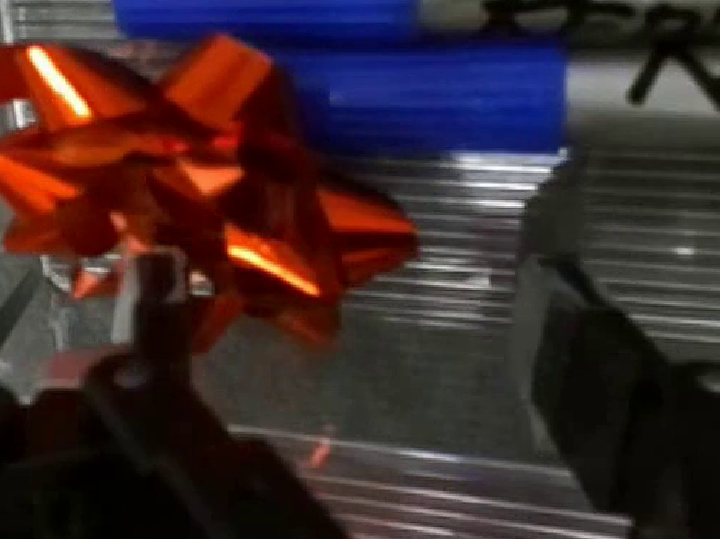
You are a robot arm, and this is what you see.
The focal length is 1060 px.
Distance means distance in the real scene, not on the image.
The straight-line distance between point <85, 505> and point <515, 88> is 0.08 m.
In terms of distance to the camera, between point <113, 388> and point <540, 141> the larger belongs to point <540, 141>.
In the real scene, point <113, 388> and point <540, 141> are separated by 0.07 m, point to point.
